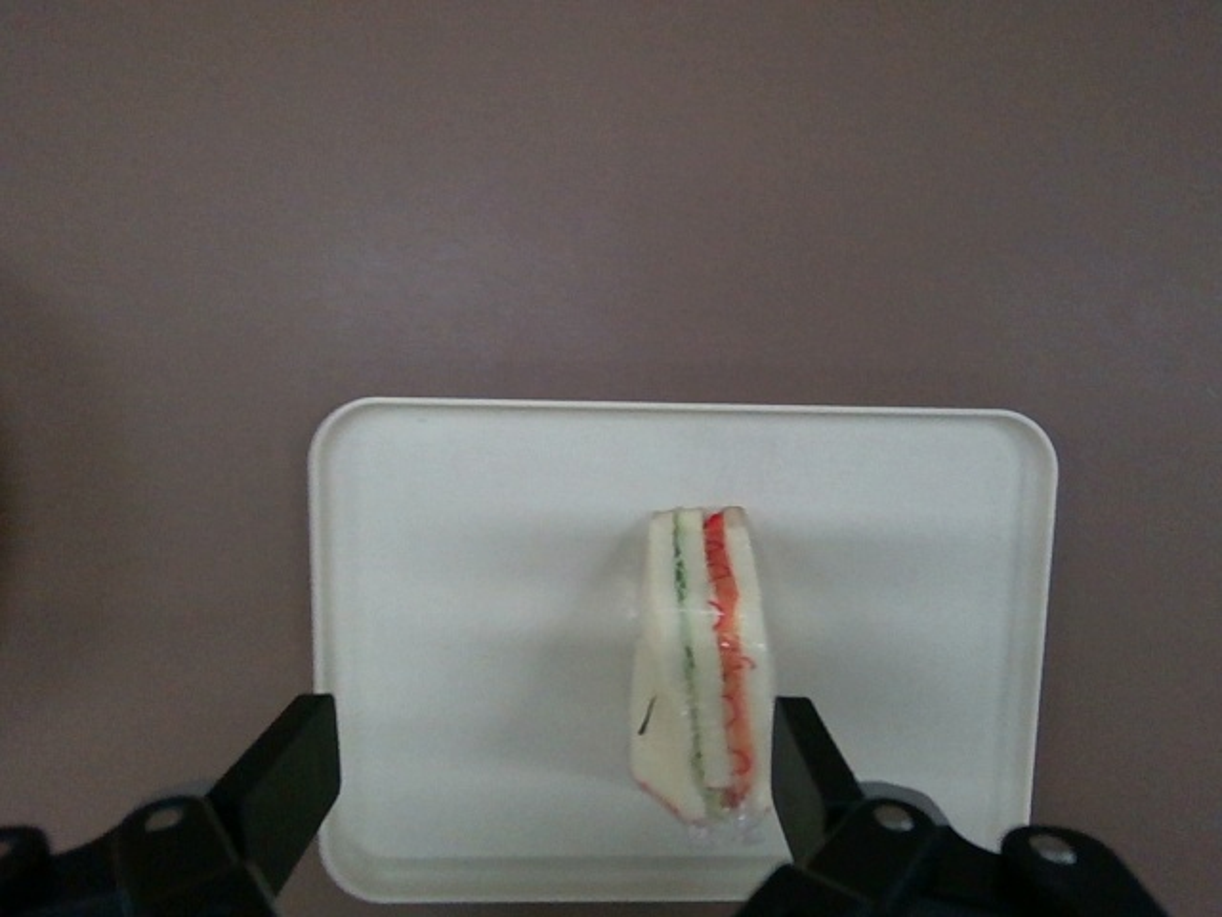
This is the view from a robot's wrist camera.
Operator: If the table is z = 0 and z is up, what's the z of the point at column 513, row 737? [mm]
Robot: 0 millimetres
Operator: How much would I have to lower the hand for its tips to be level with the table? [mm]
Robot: 219 millimetres
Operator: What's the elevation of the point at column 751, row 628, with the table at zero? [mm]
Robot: 85 millimetres
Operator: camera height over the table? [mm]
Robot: 377 millimetres
